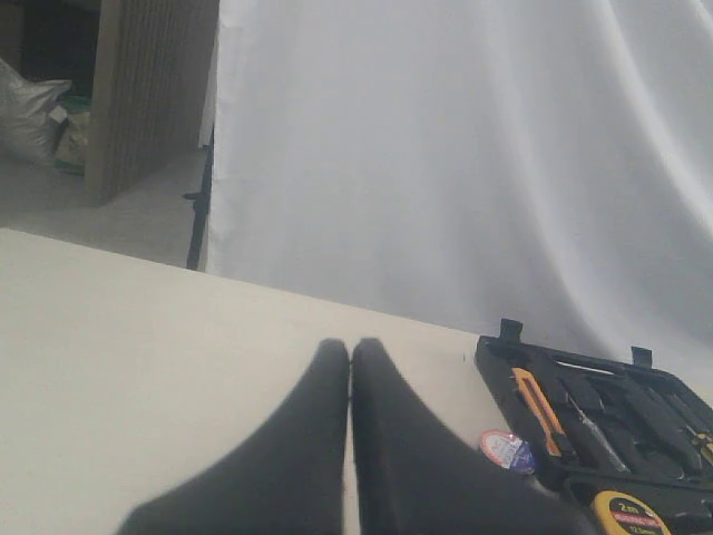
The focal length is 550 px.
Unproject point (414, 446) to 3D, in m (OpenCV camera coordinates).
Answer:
(0.008, 0.027, 0.073)

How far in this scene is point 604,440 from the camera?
1.361ft

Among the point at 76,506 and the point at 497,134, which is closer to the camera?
the point at 76,506

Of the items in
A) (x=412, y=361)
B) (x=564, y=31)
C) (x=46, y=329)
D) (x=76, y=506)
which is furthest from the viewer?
(x=564, y=31)

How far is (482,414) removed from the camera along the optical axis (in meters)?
0.460

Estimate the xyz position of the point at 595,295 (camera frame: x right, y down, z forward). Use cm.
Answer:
(31.4, 6.9, 71.9)

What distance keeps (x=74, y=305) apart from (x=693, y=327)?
71.6cm

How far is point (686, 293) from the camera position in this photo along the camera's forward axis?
0.702 metres

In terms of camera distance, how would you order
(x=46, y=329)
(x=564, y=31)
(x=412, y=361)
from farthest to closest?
(x=564, y=31) > (x=412, y=361) > (x=46, y=329)

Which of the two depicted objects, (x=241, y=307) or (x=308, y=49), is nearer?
(x=241, y=307)

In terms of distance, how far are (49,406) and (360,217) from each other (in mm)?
448

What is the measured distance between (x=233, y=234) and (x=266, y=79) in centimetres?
20.8

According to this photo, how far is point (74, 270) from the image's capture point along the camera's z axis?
1.615 feet

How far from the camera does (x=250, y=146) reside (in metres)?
0.686

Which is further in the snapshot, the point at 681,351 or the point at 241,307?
the point at 681,351

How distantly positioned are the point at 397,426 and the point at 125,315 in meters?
0.420

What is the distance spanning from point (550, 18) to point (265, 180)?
1.261 ft

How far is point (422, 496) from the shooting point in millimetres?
59

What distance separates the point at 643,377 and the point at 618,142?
278 millimetres

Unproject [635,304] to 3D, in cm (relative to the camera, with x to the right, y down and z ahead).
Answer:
(36.3, 8.0, 71.5)

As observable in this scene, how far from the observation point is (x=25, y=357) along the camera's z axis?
376 mm

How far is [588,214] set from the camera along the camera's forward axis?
69.1 cm

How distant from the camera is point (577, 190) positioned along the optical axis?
0.682 meters
